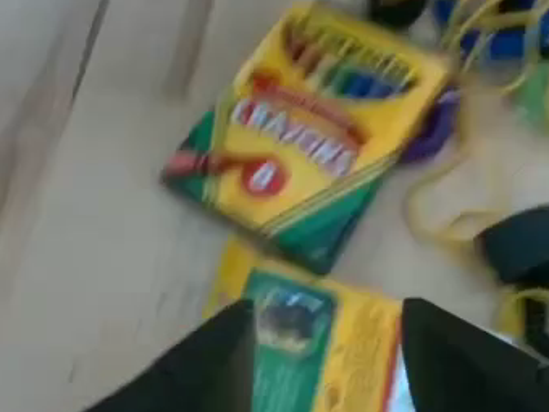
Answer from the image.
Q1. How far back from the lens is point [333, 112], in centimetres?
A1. Approximately 19.9 centimetres

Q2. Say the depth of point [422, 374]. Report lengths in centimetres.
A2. Approximately 9.2 centimetres

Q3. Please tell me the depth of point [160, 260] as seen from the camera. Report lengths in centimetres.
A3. Approximately 19.3 centimetres

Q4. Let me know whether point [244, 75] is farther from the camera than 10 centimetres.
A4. Yes

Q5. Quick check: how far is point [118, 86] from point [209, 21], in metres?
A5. Approximately 0.050 metres

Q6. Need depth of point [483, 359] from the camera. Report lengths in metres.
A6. Approximately 0.076 metres

